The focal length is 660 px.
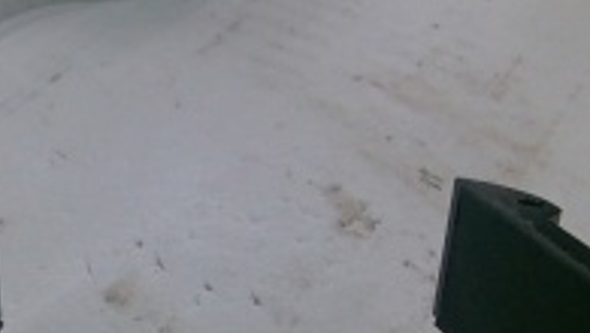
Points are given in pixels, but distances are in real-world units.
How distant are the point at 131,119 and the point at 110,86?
0.065 feet

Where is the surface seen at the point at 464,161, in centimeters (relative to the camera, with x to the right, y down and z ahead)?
(5.4, -0.1, 23.1)

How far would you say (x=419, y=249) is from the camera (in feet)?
0.668

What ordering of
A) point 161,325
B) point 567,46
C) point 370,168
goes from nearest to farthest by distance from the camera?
point 161,325
point 370,168
point 567,46

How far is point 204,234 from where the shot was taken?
0.648 feet

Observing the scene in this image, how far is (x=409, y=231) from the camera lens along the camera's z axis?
208 mm

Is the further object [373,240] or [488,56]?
[488,56]

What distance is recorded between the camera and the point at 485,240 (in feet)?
0.341

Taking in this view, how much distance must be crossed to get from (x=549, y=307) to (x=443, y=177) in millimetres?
137

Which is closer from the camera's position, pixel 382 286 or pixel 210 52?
pixel 382 286

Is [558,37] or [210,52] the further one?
[558,37]

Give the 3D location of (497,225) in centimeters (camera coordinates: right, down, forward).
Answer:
(2.8, 0.9, 10.1)

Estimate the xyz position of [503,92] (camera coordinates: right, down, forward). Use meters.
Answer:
(0.072, -0.026, 0.257)

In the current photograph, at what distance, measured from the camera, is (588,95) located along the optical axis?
0.262m

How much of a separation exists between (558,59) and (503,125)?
4.7 centimetres

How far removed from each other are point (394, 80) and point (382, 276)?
0.088 m

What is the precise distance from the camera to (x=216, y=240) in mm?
197

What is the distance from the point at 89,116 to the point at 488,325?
165 mm

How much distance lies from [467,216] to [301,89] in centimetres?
14.3

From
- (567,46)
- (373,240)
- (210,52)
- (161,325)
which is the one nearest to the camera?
(161,325)

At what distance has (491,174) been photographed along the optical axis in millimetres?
228

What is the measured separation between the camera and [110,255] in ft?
0.617

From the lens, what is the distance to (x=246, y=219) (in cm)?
20.4
